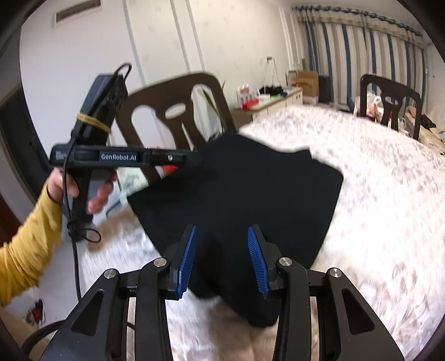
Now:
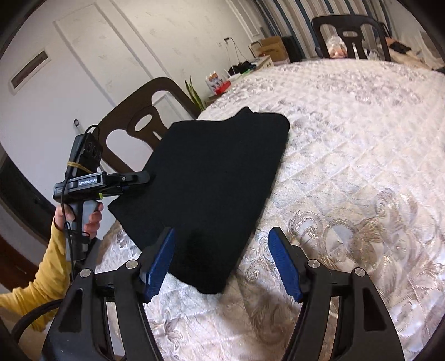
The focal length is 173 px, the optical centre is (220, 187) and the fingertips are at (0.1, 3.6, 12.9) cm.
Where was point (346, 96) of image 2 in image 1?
[384, 168]
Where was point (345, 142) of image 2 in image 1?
[381, 215]
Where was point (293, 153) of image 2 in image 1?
[341, 210]
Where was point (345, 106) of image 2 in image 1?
[383, 178]
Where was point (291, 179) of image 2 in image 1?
[339, 235]
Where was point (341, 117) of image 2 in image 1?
[380, 189]
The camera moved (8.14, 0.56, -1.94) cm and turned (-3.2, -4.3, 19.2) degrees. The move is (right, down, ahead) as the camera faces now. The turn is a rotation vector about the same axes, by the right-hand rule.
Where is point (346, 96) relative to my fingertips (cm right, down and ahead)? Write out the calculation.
Match in image 1: (384, 168)
Lens distortion: too large to triangulate
Depth by eye ≈ 18.4 cm
Right of the camera ≈ 19.3 cm
Down from the camera ≈ -14.0 cm
From the fingertips = (right, down, depth) − fingertips = (19.3, -14.0, 18.4) − (0.1, 3.6, 12.9) = (19.2, -17.6, 5.5) cm
Between the fingers? no
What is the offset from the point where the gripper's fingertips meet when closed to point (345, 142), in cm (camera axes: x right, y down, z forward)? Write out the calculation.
Match in image 1: (381, 215)
Lens distortion: too large to triangulate
Depth by eye ≈ 15.4 cm
Right of the camera ≈ 14.1 cm
Down from the camera ≈ -5.1 cm
From the fingertips = (right, down, depth) − fingertips = (14.1, -5.1, 15.4) − (0.1, 3.6, 12.9) = (14.0, -8.7, 2.5) cm
Between the fingers? no
